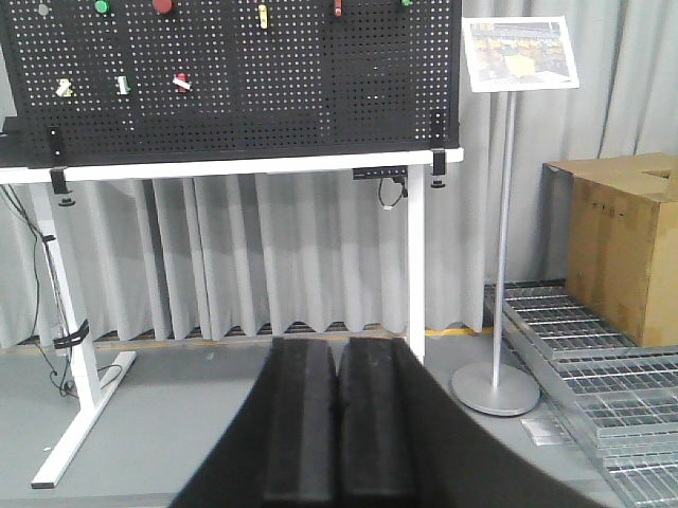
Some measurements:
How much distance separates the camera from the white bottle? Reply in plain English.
This photo doesn't show any white bottle.
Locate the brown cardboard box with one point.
[625, 248]
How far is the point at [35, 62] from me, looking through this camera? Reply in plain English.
Approximately 1.14 m.
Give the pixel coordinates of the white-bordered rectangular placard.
[520, 54]
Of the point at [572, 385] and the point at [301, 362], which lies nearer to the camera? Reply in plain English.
Closer: the point at [301, 362]
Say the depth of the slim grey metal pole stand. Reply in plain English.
1.60 m, roughly.
